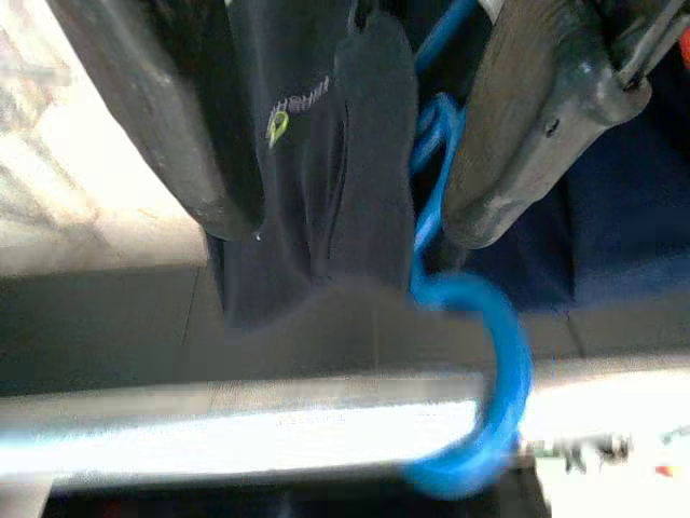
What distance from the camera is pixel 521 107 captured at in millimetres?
64

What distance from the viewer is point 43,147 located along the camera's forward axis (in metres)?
0.928

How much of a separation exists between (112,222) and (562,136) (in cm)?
119.0

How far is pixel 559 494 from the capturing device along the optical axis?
0.867 m

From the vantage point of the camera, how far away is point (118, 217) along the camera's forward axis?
106.1cm

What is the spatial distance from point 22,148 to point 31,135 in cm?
4.6

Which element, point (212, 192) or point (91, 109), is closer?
point (212, 192)

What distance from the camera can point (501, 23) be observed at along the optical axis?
67 millimetres

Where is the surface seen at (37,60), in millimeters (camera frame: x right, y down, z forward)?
(-589, -385, 809)

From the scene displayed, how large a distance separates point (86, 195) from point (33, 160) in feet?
0.405

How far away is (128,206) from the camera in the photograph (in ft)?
3.420

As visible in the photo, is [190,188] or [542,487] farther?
[542,487]

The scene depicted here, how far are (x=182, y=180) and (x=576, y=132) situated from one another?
0.200 feet

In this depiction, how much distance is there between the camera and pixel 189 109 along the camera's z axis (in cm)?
5.9

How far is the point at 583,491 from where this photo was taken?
0.868 meters

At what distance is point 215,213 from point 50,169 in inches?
43.86

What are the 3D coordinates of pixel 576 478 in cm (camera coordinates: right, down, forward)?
(47.5, 44.5, 88.0)

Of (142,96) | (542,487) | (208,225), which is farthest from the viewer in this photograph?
(542,487)

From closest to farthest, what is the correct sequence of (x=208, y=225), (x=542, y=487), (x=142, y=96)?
1. (x=142, y=96)
2. (x=208, y=225)
3. (x=542, y=487)

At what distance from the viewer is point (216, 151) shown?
6.6 cm

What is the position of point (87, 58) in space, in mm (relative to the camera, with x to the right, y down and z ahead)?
(-36, -28, 59)

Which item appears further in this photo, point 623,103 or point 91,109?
point 91,109
